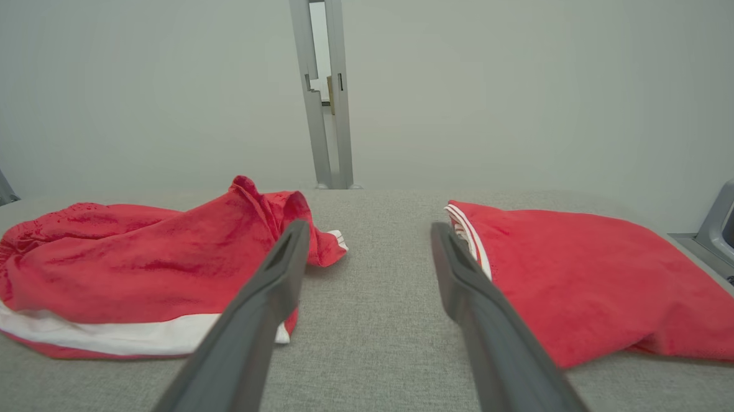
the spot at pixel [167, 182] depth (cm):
81
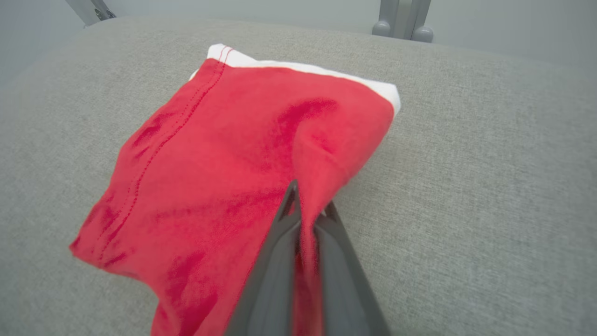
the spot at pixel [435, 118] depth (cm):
18
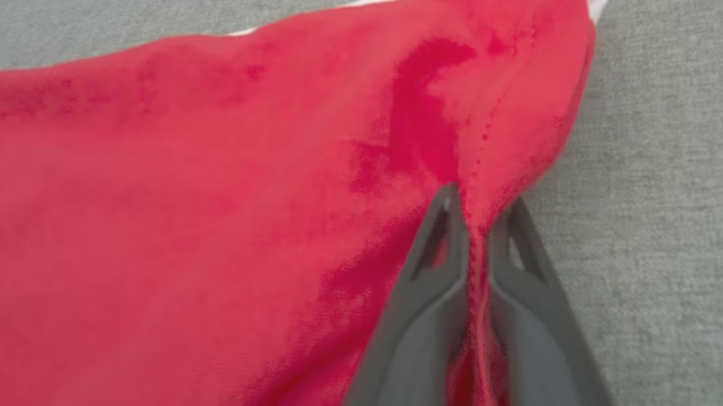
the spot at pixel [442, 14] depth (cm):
12
